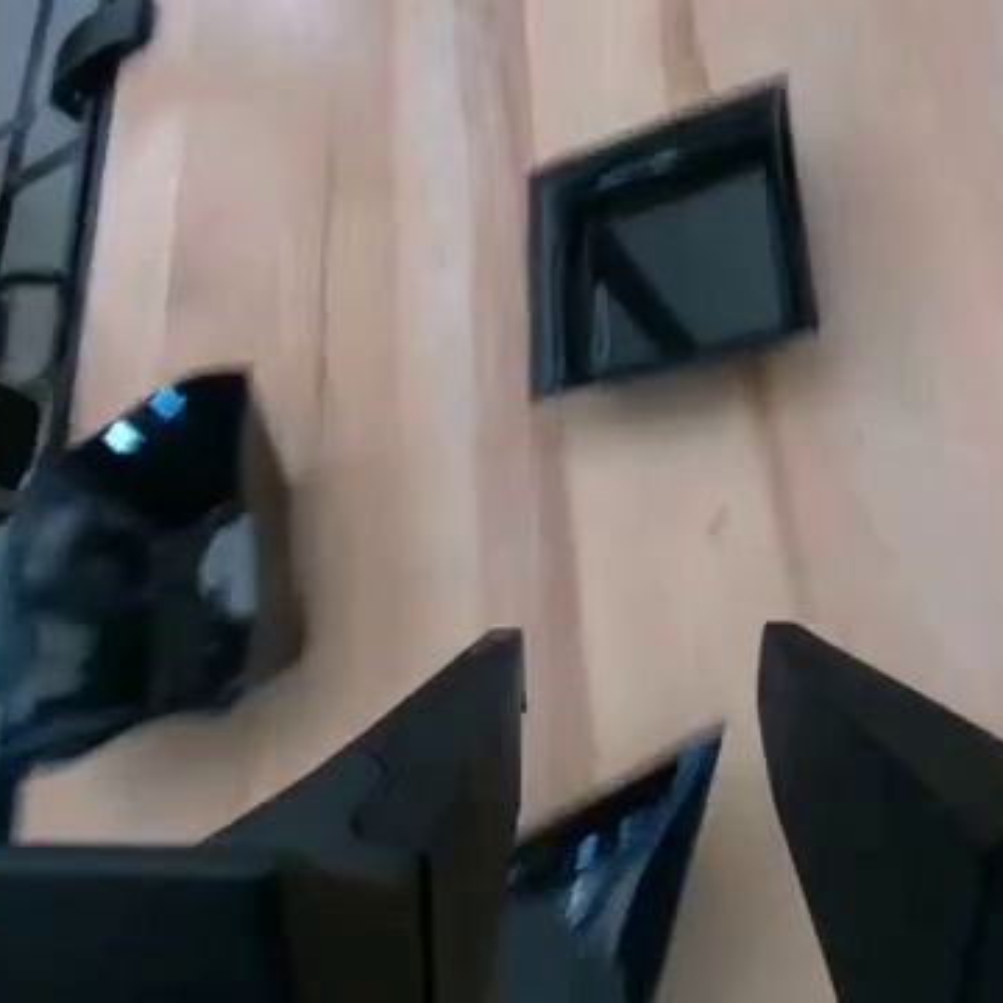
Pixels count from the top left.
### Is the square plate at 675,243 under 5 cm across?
no

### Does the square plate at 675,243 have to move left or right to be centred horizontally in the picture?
left

